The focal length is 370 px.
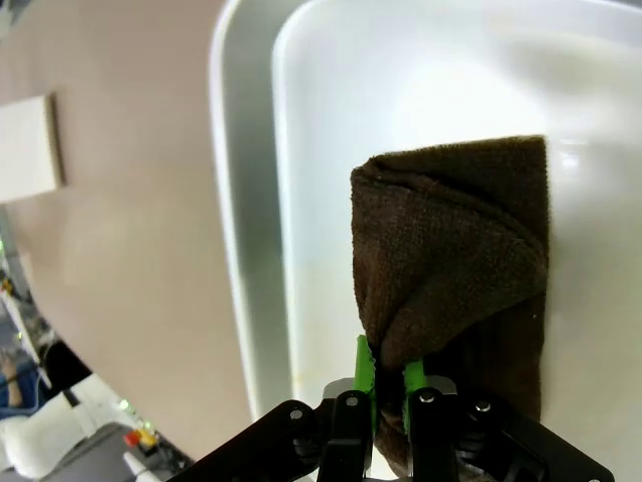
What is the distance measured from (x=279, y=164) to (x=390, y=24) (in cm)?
8.2

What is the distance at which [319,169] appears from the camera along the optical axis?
0.16 meters

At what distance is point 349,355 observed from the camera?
188 mm

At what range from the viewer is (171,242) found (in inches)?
9.51

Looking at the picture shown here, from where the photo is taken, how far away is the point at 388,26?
124 millimetres

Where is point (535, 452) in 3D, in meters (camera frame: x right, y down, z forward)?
(0.052, 0.050, 0.067)

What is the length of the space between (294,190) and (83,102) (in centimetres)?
23.4

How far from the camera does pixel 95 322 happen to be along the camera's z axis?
0.41 meters

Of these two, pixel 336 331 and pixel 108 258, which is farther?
pixel 108 258

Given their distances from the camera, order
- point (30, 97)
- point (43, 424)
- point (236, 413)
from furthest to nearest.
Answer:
point (43, 424)
point (30, 97)
point (236, 413)

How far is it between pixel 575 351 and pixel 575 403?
0.098 feet

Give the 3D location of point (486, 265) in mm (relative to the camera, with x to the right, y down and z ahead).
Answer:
(54, 8, 111)

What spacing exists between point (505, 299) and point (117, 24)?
28.8 centimetres

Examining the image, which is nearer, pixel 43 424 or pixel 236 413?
pixel 236 413

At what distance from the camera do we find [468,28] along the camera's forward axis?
0.11 m

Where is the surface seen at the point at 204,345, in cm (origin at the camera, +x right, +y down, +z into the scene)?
(-8.9, 8.0, 26.4)

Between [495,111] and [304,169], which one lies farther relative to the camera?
[304,169]

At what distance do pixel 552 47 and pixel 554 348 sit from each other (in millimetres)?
116

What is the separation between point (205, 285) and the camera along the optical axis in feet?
0.78

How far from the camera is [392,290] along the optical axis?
122mm

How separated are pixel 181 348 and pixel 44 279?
43.3cm

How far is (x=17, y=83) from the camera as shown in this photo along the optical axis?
361 millimetres

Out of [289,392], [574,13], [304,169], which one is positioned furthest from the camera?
[289,392]
